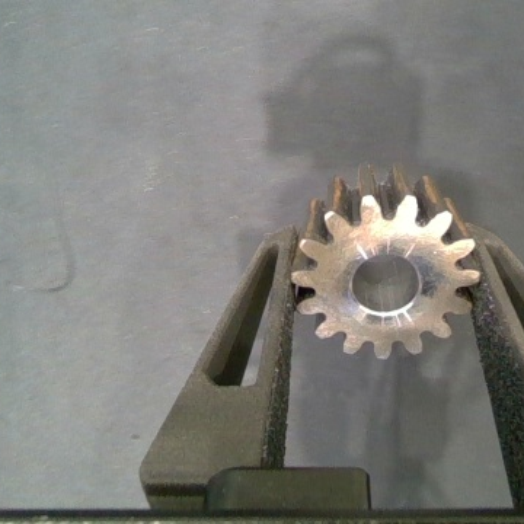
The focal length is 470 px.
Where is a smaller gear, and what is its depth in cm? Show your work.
Pixel: (382, 280)
Endpoints: (306, 236), (457, 289)
Size in the image = √((457 - 306)² + (289 - 236)²) = 160 px
Real size ≈ 3.5 cm
Depth = focal length × real size / size in the image = 470 × 3.5 / 160 = 10.3 cm
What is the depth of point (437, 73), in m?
0.178
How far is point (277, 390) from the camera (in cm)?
7.9
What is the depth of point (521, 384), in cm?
7.9
